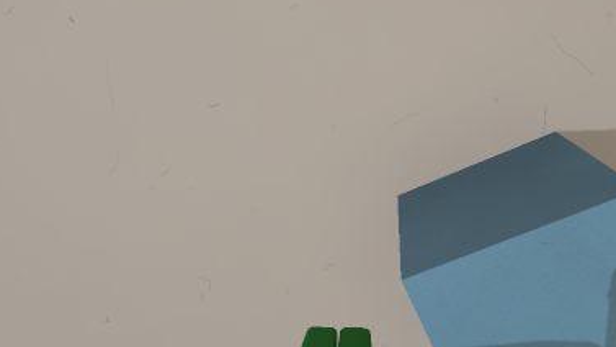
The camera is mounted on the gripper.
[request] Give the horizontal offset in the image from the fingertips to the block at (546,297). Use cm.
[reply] right: 4.8 cm
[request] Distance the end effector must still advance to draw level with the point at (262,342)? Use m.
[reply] 0.040 m
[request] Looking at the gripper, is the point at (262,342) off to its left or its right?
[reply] left
